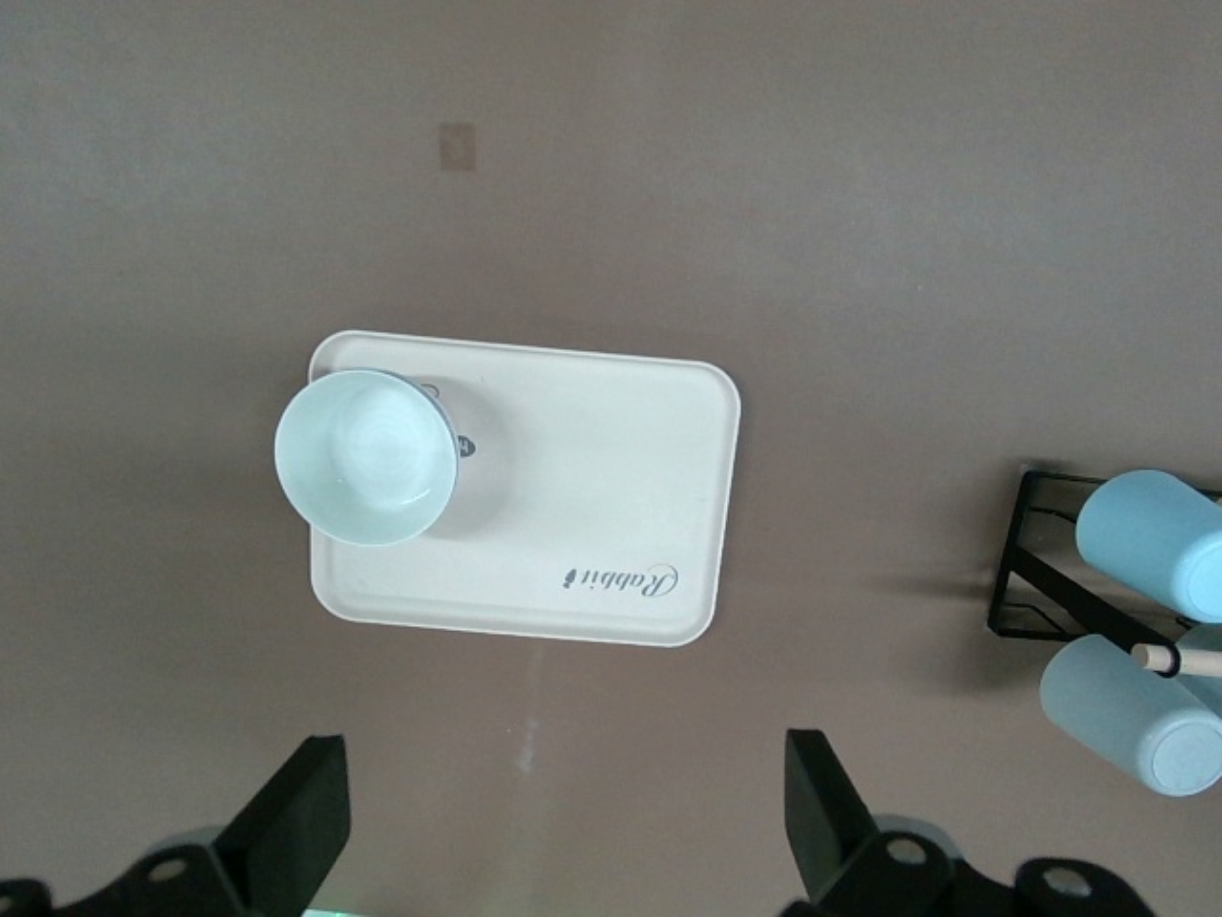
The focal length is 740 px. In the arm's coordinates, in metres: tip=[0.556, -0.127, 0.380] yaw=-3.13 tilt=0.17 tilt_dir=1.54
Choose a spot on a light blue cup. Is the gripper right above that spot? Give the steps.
Light blue cup: at (367, 444)
Where the gripper would land: (605, 414)
Gap right in the picture ~ -0.168 m
Gap up in the picture ~ -0.013 m
Picture right, in the arm's axes = (cos(yaw), sin(yaw)) = (cos(-3.13), sin(-3.13)) = (-1.000, -0.012)
Picture up, in the arm's axes = (-sin(yaw), cos(yaw)) = (0.012, -1.000)
Move = gap right * picture right + gap up * picture up = -0.168 * (-1.000, -0.012) + (-0.013) * (0.012, -1.000) = (0.168, 0.015) m
Target = tip + move = (0.556, -0.127) + (0.168, 0.015) = (0.724, -0.112) m
Distance to move = sqrt(0.168**2 + 0.015**2) = 0.169 m
Lined up (within 0.02 m)? 0.169 >= 0.02, so no
